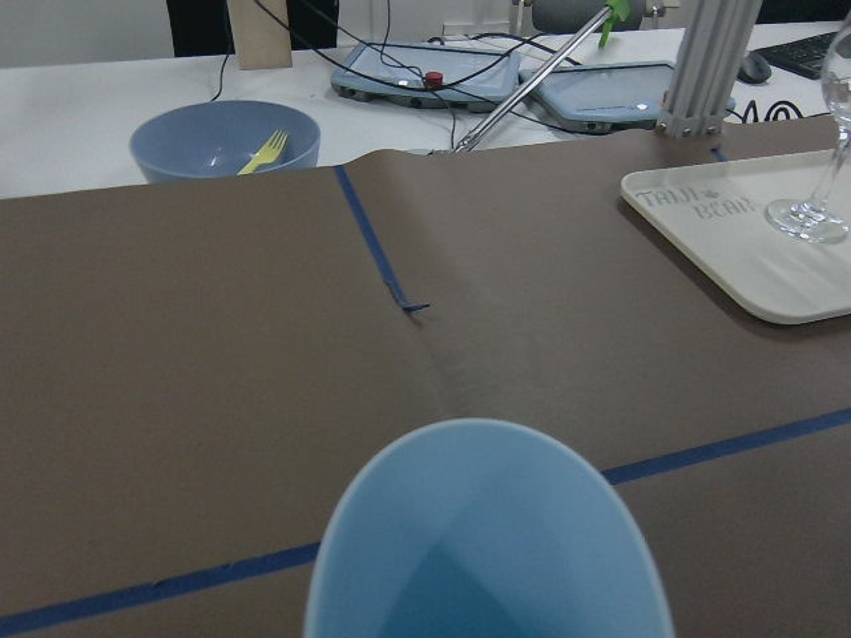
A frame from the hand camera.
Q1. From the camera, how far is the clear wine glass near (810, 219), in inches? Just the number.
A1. 21.4

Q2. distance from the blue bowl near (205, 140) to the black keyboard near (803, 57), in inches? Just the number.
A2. 45.3

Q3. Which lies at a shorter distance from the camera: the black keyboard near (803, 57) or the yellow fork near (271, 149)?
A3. yellow fork

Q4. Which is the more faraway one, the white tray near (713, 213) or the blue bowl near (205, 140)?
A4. blue bowl

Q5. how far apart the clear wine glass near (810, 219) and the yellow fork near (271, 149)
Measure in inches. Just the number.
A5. 22.1

